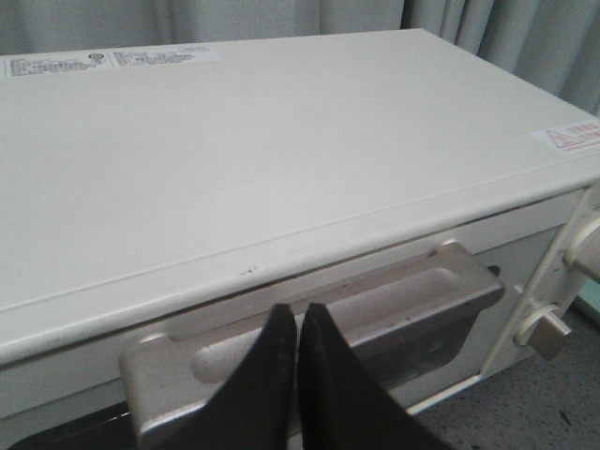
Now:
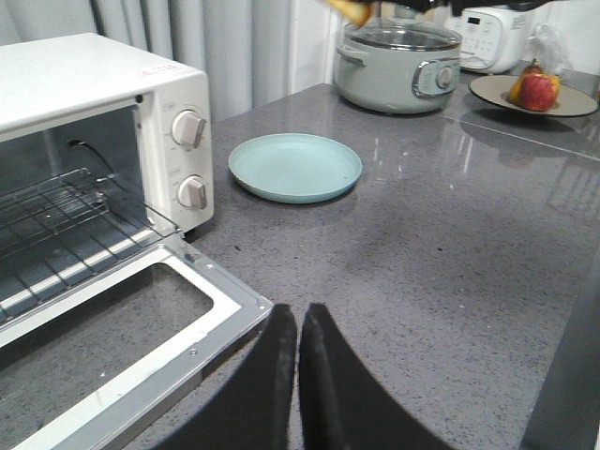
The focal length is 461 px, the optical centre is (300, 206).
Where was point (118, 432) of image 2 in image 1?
out of view
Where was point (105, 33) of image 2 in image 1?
[410, 28]
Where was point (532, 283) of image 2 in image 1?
out of view
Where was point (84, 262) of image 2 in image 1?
hidden
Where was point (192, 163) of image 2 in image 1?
[560, 289]
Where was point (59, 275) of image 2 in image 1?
hidden
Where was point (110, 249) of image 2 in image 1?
hidden
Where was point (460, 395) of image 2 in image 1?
out of view
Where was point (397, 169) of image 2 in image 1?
out of view
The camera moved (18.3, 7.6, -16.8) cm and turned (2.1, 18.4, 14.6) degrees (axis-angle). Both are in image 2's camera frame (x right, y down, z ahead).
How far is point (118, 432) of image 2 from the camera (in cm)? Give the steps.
In image 1: out of view, so can't triangulate
Depth ≈ 32.3 cm
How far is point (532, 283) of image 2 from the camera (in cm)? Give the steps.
In image 1: out of view, so can't triangulate
Depth ≈ 52.7 cm
